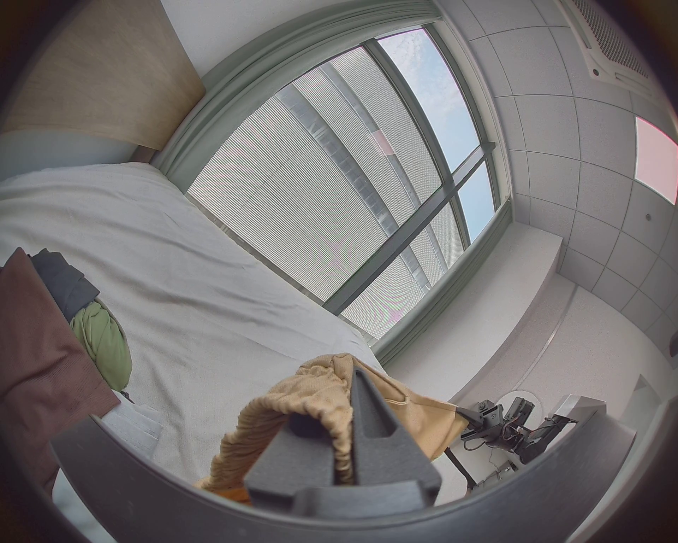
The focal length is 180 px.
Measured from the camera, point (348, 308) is 1.585 m away.
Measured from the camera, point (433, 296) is 1.787 m away.
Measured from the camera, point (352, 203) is 1.309 m away.
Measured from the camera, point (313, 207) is 1.207 m away.
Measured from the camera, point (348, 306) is 1.571 m away.
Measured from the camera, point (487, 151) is 1.435 m away.
